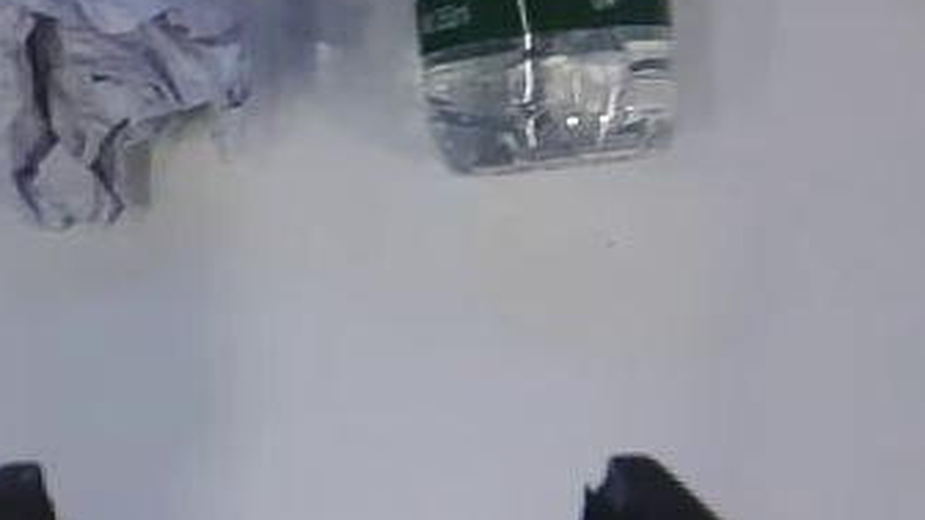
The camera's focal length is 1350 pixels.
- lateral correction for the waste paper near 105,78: Left
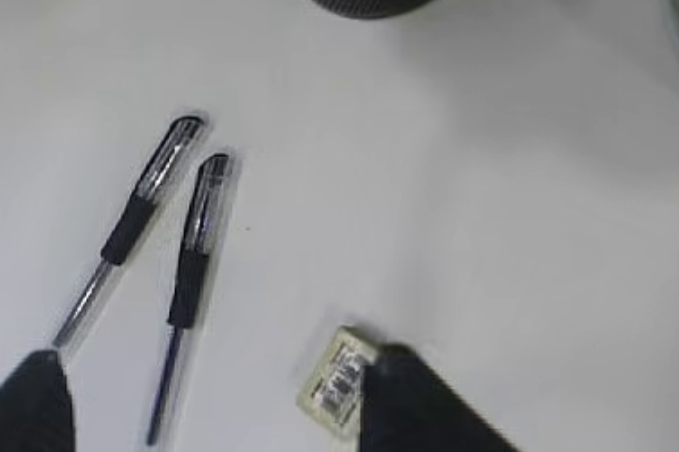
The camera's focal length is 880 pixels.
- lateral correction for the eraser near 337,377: Right
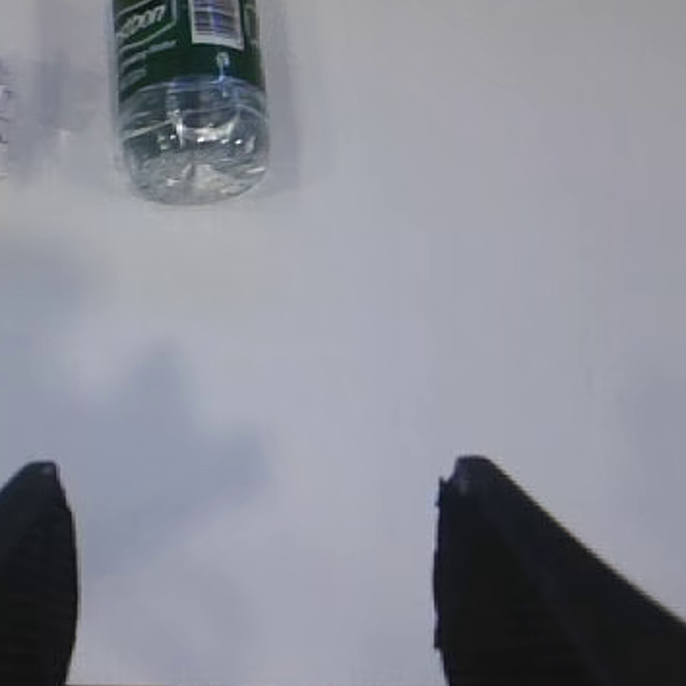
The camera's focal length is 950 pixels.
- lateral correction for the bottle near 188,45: Left
